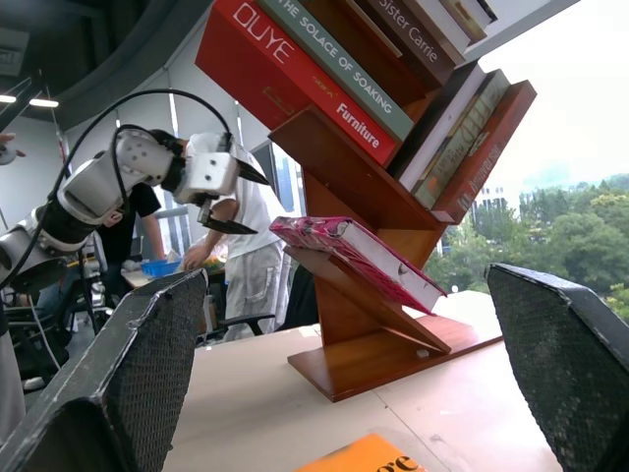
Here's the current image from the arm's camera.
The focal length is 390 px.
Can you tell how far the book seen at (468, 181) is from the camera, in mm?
Roughly 436 millimetres
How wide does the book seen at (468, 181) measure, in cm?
Roughly 3.2 centimetres
